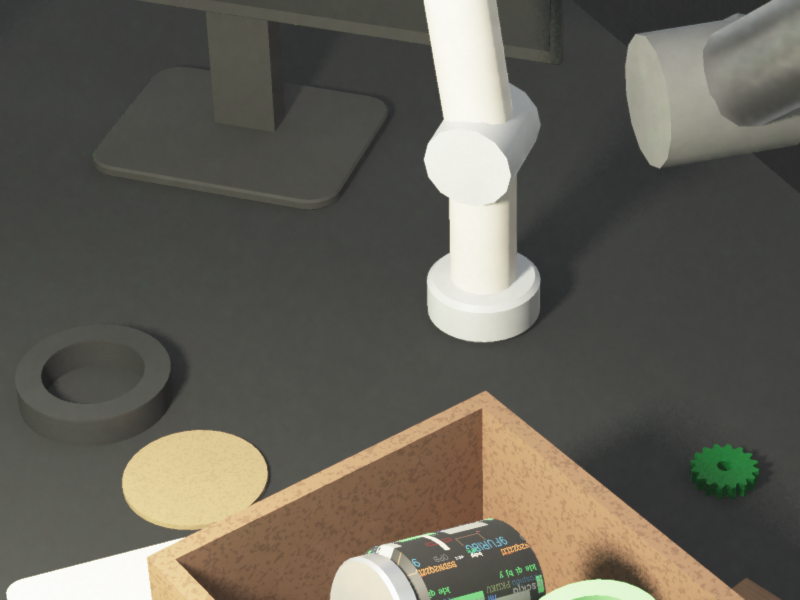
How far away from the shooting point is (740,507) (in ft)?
5.416

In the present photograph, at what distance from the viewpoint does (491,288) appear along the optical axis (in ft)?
5.889

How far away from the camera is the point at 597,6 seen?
3.126 meters

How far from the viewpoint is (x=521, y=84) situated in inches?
82.80

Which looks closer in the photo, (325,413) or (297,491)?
(297,491)

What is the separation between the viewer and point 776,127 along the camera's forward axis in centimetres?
170.8

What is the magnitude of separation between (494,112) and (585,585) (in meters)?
0.449

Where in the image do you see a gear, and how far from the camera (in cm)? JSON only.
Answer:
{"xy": [724, 471], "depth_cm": 166.5}

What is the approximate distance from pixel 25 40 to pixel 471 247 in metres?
0.604

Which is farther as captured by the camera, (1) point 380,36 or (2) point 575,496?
(1) point 380,36

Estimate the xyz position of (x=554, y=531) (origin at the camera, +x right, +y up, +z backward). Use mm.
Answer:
(99, -149, -1536)

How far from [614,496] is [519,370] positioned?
30.9 centimetres

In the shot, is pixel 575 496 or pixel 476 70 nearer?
pixel 575 496

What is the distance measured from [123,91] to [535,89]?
1.191ft

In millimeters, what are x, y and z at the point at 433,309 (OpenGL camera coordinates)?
(25, -7, -1814)

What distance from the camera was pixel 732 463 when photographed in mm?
1672

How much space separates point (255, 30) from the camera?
6.487ft

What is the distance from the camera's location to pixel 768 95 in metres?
1.645
